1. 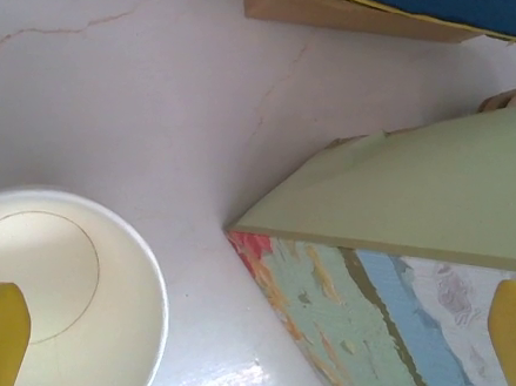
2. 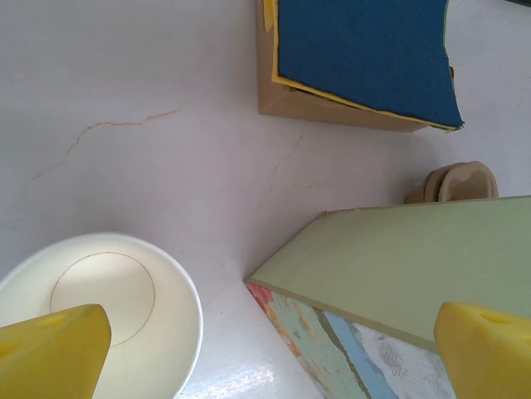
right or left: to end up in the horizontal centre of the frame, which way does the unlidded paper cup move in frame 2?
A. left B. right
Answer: B
